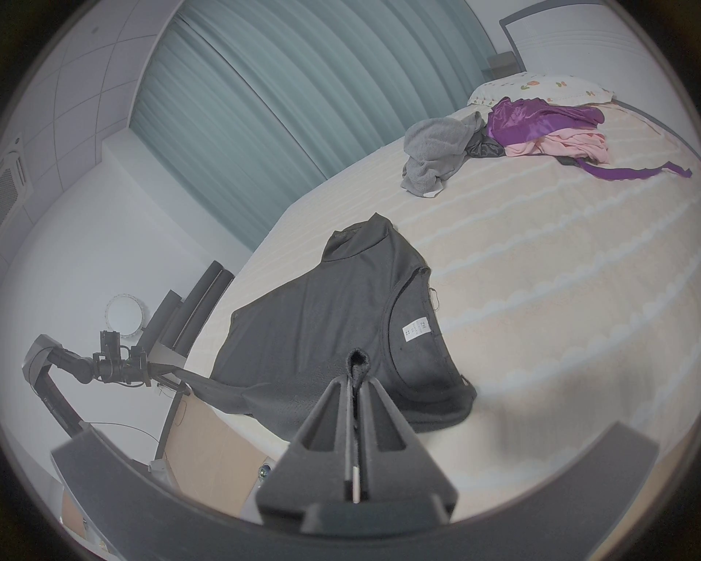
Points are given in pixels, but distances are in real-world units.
What distance is there between the point at (285, 347) and the point at (218, 212)?
=> 2.59 m
I need to know which is nearer the camera, the point at (285, 347) or the point at (232, 263).
=> the point at (285, 347)
Compare the depth of the point at (467, 252) and the point at (220, 155). Which is farther?
=> the point at (220, 155)
